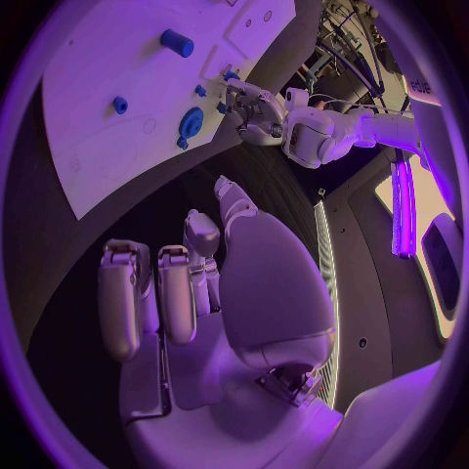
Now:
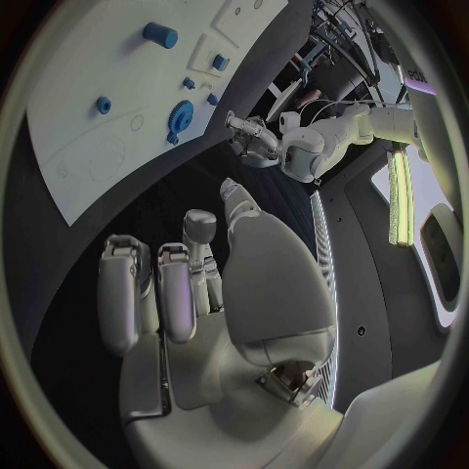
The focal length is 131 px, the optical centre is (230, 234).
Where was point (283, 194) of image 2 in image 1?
[288, 204]
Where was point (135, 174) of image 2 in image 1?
[144, 175]
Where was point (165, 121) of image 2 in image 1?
[176, 126]
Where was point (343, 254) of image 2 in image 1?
[346, 265]
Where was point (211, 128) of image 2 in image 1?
[219, 135]
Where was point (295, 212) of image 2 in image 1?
[299, 222]
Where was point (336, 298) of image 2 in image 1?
[338, 308]
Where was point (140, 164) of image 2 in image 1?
[150, 166]
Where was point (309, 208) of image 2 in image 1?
[312, 218]
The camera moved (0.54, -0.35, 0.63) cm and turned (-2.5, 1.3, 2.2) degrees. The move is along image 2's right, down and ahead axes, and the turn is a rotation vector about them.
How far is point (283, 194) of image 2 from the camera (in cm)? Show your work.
Match in image 1: (288, 204)
Lens distortion: too large to triangulate
Depth by eye ≈ 156.6 cm
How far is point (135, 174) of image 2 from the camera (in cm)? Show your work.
Match in image 1: (144, 175)
Lens distortion: too large to triangulate
Depth by eye ≈ 22.5 cm
